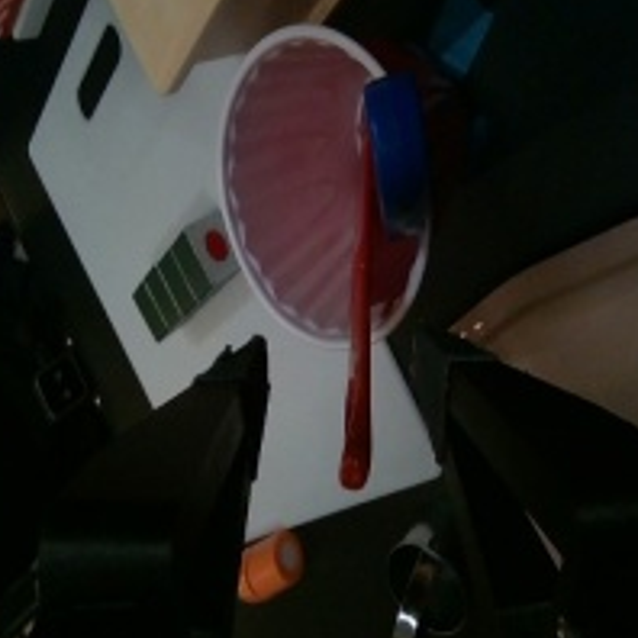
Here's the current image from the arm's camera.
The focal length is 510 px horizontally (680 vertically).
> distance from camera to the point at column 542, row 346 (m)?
0.29
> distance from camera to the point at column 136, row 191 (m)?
0.44
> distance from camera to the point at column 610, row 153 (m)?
0.24
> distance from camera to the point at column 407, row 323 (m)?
0.33
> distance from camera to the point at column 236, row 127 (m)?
0.23
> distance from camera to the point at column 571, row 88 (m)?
0.24
